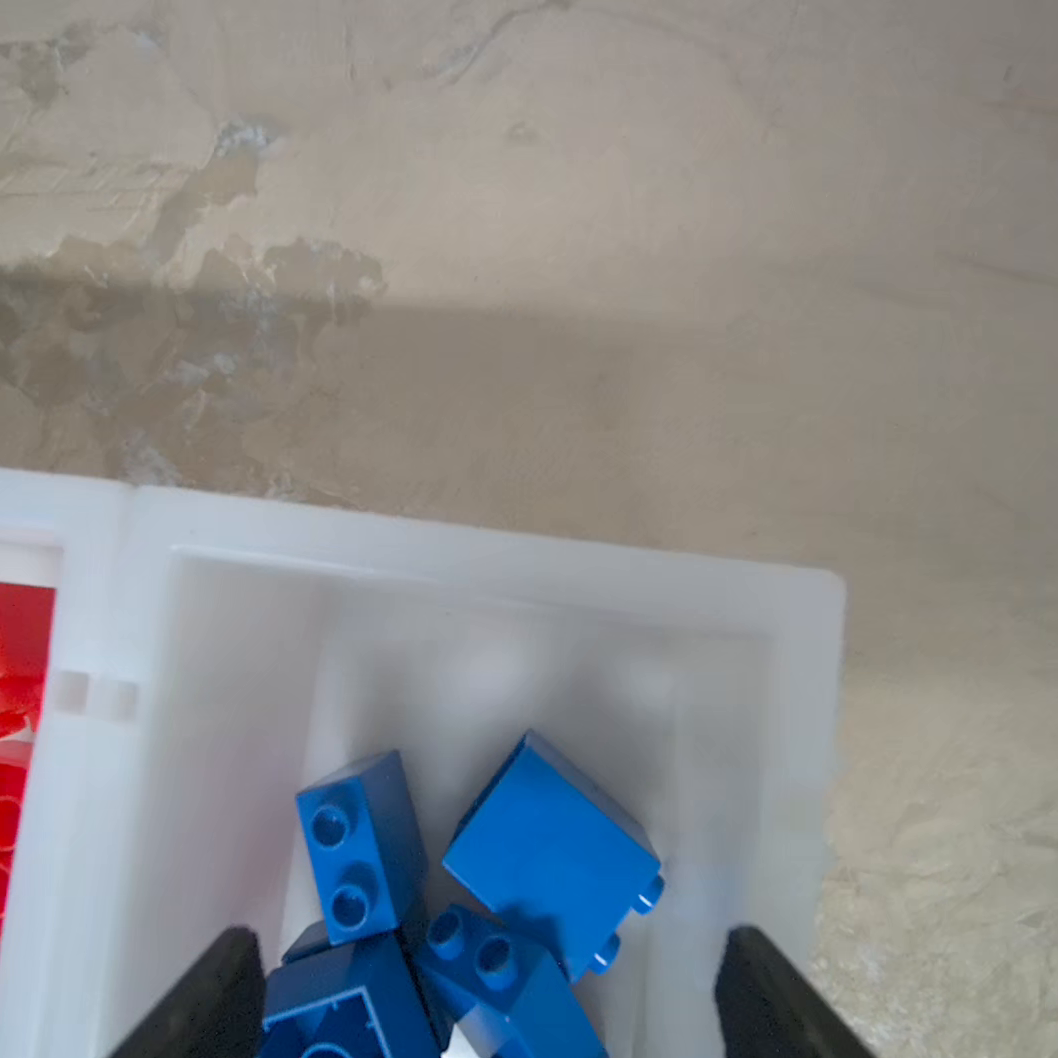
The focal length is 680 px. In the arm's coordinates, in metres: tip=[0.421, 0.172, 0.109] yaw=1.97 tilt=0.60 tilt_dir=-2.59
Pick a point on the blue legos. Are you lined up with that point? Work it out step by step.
Blue legos: at (539, 864)
Where the gripper would land if it went straight down: (520, 874)
Offset right in the image ≈ 0.004 m
Offset up in the image ≈ 0.002 m
Image right, in the arm's axes = (cos(yaw), sin(yaw)) = (cos(1.97), sin(1.97)) = (-0.389, 0.921)
Image up, in the arm's axes = (-sin(yaw), cos(yaw)) = (-0.921, -0.389)
Move = offset right * image right + offset up * image up = 0.004 * (-0.389, 0.921) + 0.002 * (-0.921, -0.389) = (-0.003, 0.003) m
Target = tip + move = (0.421, 0.172) + (-0.003, 0.003) = (0.418, 0.175) m
Distance to move = sqrt((-0.003)^2 + 0.003^2) = 0.004 m
Lined up (within 0.02 m)? 0.004 < 0.02, so yes
